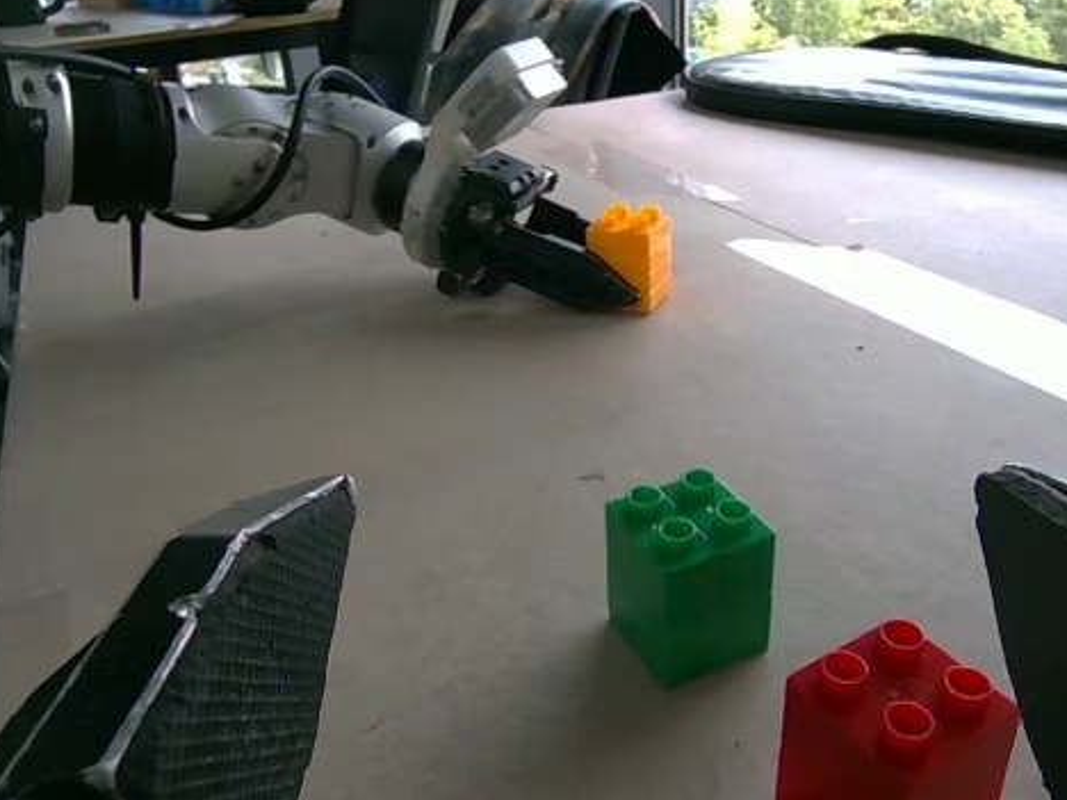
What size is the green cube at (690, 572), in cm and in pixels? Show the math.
Actual span ≈ 5.1 cm
Endpoints: (690, 470), (690, 678)
Apparent span = 678 - 470 = 208 px
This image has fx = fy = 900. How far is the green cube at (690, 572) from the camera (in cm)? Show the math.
Distance from the camera = focal length · actual span / apparent span = 900 · 5.1 / 208 = 22.1 cm
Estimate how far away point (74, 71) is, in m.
0.36
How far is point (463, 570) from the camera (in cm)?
26.0
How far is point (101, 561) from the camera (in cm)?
27.3
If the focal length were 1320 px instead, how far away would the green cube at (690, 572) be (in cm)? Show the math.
Distance from the camera = focal length · actual span / apparent span = 1320 · 5.1 / 208 = 32.4 cm
